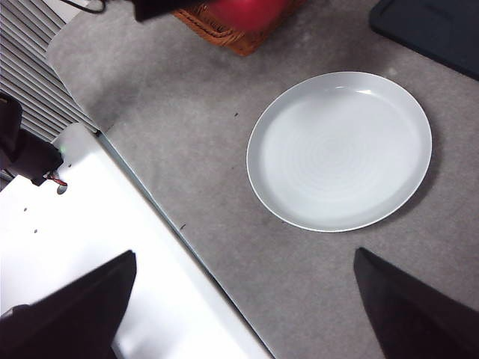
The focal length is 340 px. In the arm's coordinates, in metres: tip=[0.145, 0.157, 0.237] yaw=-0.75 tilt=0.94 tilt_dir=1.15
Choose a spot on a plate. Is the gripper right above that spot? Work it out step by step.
Plate: pixel (338, 153)
Going straight down, the gripper lands at: (340, 321)
Error right in the picture ≈ 0.019 m
Error up in the picture ≈ 0.164 m
Picture right, in the arm's axes = (cos(yaw), sin(yaw)) = (cos(-0.75), sin(-0.75)) = (0.732, -0.682)
Picture up, in the arm's axes = (-sin(yaw), cos(yaw)) = (0.682, 0.732)
Move = error right * picture right + error up * picture up = 0.019 * (0.732, -0.682) + 0.164 * (0.682, 0.732) = (0.126, 0.107) m
New position = tip + move = (0.145, 0.157) + (0.126, 0.107) = (0.271, 0.264) m
Length of the move = sqrt(0.126^2 + 0.107^2) = 0.165 m
Lined up (within 0.02 m)? 0.165 >= 0.02, so no
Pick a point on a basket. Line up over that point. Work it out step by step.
Basket: pixel (243, 43)
Going straight down, the gripper lands at: (340, 321)
Error right in the picture ≈ -0.077 m
Error up in the picture ≈ 0.335 m
Picture right, in the arm's axes = (cos(yaw), sin(yaw)) = (cos(-0.75), sin(-0.75)) = (0.732, -0.682)
Picture up, in the arm's axes = (-sin(yaw), cos(yaw)) = (0.682, 0.732)
Move = error right * picture right + error up * picture up = -0.077 * (0.732, -0.682) + 0.335 * (0.682, 0.732) = (0.172, 0.298) m
New position = tip + move = (0.145, 0.157) + (0.172, 0.298) = (0.317, 0.455) m
Length of the move = sqrt(0.172^2 + 0.298^2) = 0.344 m
Lined up already (within 0.02 m)? 0.344 >= 0.02, so no
